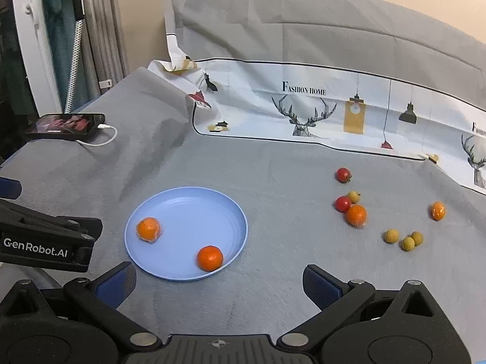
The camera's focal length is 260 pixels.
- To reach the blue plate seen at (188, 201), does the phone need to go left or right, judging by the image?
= right
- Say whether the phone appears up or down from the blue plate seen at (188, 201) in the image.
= up
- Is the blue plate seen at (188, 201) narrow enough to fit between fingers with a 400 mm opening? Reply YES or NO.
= YES.
